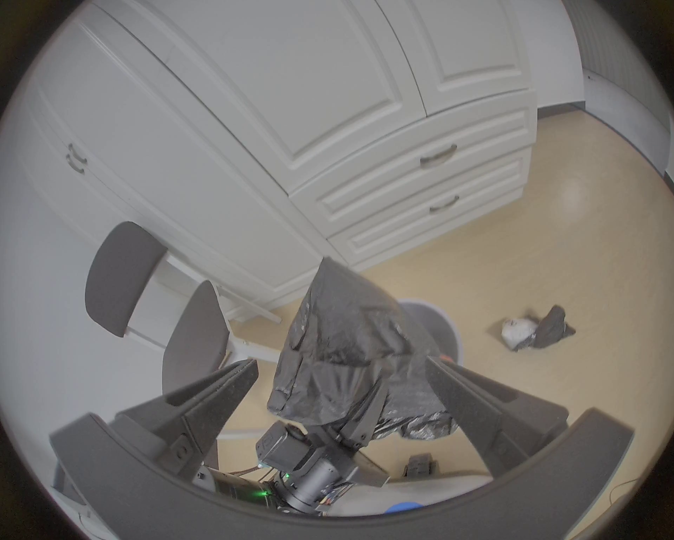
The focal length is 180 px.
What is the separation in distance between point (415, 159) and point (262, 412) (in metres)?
1.087

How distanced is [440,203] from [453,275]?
9.73 inches

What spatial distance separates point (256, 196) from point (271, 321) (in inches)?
26.60

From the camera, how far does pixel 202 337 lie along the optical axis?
1.190 ft

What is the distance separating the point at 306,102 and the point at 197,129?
24.7 cm

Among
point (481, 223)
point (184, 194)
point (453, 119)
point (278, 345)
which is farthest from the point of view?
point (278, 345)

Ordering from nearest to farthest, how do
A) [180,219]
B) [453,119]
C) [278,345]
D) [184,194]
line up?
[453,119], [184,194], [180,219], [278,345]

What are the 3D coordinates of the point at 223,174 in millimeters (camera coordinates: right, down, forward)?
(-281, -235, 374)

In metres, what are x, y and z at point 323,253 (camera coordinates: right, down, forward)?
(-0.048, -0.059, 0.649)

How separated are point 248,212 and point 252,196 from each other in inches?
2.10

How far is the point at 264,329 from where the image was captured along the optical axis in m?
0.909

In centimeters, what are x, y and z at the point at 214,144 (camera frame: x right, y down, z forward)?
(-27.8, -28.4, 31.3)

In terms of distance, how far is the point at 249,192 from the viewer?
0.427 m

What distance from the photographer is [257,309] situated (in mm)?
773

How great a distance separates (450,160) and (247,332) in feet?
3.956

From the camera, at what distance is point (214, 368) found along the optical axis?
0.303 metres

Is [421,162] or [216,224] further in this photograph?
[216,224]

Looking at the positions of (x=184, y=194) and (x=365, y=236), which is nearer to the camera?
(x=184, y=194)

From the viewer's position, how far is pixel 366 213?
525 mm

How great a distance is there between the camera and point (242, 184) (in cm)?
40.5

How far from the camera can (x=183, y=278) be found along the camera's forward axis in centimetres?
64.2

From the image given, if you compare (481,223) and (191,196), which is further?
(481,223)

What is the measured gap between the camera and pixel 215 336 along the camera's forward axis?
1.097 feet
